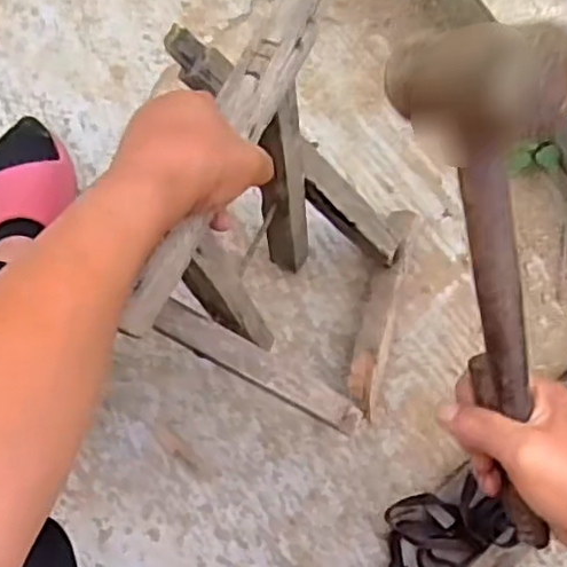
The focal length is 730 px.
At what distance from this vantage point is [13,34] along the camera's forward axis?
68.6 cm

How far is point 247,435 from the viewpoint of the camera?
675 mm

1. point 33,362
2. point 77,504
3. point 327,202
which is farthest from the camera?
point 77,504

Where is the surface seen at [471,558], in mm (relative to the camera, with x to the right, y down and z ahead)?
(170, 249, 653)

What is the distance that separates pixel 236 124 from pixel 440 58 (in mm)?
146

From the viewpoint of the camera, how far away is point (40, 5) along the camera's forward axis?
0.687m

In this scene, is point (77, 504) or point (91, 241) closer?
point (91, 241)

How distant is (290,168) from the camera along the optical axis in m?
0.528

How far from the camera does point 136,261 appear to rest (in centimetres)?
32.1

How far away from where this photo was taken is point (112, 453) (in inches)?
26.40

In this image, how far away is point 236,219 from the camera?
701mm

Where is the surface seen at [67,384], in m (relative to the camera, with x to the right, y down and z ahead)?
(-0.078, 0.036, 0.259)

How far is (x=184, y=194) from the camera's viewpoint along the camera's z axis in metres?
0.362

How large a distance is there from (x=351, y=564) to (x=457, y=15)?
0.513m

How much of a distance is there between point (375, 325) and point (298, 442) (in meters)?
0.134

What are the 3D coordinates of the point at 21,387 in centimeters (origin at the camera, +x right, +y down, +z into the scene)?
(-8.8, 3.5, 24.0)

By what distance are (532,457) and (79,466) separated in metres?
0.445

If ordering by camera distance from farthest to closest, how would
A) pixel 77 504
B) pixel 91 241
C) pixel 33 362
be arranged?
pixel 77 504, pixel 91 241, pixel 33 362

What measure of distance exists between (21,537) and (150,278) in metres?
0.190

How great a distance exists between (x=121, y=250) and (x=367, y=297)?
378mm

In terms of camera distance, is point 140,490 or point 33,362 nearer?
point 33,362

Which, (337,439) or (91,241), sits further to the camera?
(337,439)

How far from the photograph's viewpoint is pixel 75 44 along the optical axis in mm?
685
